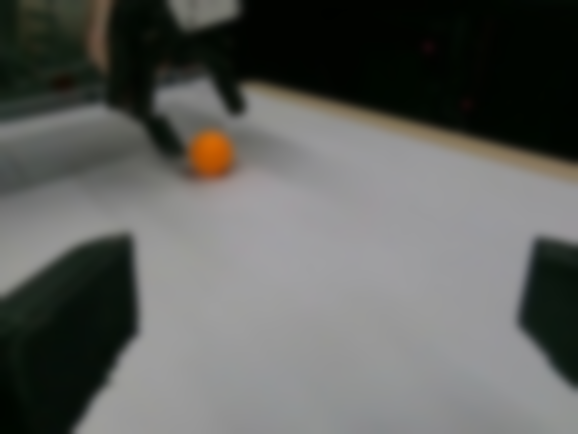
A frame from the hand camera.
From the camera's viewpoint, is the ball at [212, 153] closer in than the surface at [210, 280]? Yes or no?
no

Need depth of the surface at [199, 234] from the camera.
approx. 11.6 in

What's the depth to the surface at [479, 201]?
approx. 12.7 in

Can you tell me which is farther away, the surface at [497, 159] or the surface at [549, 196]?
the surface at [497, 159]

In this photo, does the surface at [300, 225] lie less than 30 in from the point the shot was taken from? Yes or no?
yes

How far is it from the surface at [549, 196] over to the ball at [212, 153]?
approx. 11.5 in

